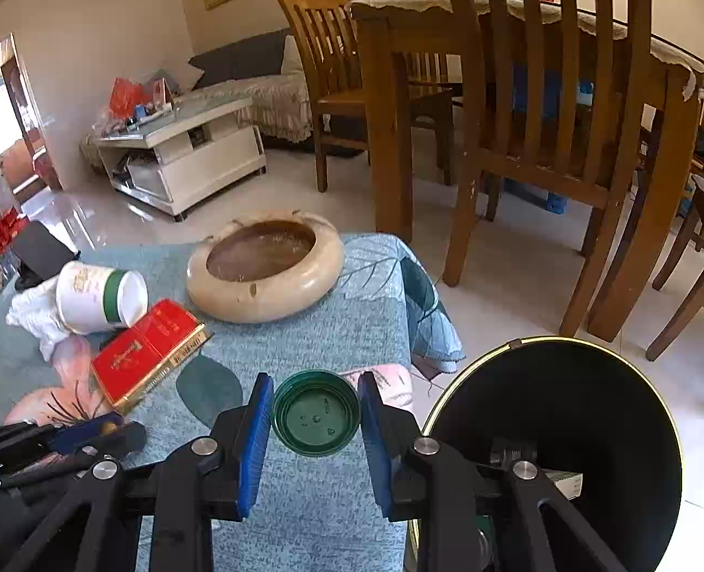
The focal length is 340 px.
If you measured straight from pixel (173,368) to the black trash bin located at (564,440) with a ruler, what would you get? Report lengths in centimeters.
38.0 centimeters
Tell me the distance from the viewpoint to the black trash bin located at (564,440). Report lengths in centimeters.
27.8 centimeters
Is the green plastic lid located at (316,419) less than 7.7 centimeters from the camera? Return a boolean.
false
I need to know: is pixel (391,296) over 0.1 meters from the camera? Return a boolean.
true
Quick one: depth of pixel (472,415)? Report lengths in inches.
10.7 inches
